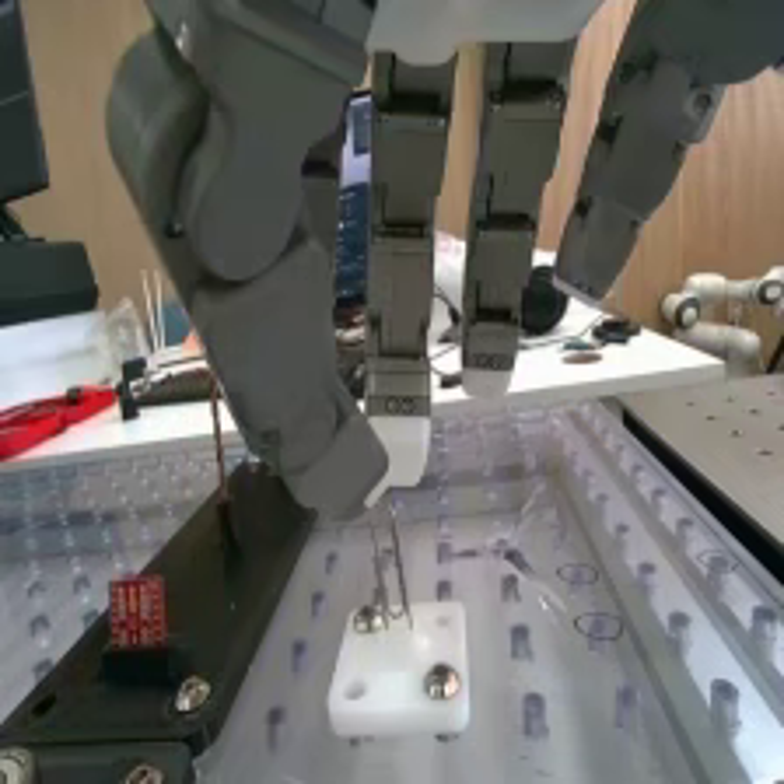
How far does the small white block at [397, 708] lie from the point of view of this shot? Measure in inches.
5.1 inches
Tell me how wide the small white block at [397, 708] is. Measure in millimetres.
39 millimetres
